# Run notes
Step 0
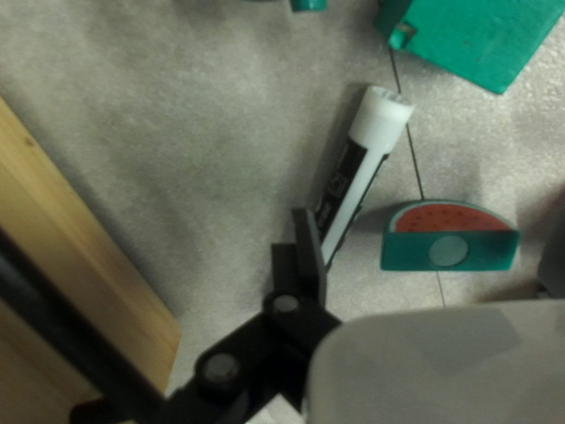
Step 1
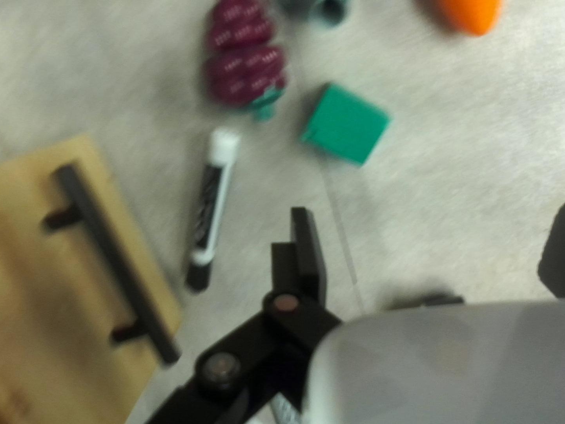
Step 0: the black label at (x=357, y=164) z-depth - 16 centimetres
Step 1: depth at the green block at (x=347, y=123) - 24 centimetres
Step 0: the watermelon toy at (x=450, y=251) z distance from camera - 17 centimetres
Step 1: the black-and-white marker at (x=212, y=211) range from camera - 28 centimetres
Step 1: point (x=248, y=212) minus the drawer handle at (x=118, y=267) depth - 7 centimetres
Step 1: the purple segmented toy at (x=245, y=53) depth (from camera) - 22 centimetres
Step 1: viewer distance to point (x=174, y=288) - 33 centimetres
